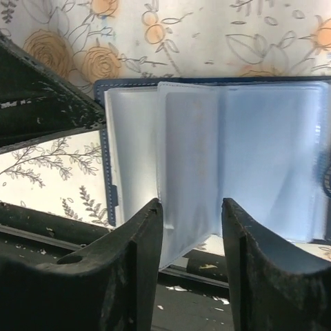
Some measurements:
The gripper's remaining advance to be level with the raised pale leaf at pixel <188, 151> is 0.9 inches.
